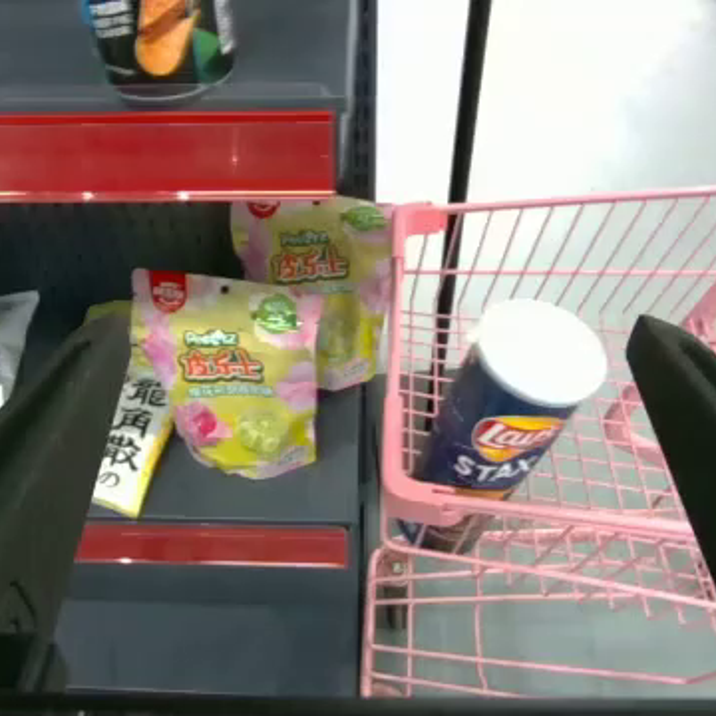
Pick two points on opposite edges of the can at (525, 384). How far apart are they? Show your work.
Physical size ≈ 12.7 cm
Edge pixels: (475, 496), (560, 309)
Size in the image = √((560 − 475)² + (496 − 309)²) = 205 px
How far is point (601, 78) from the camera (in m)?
2.41
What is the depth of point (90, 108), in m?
0.31
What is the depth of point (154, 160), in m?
0.31
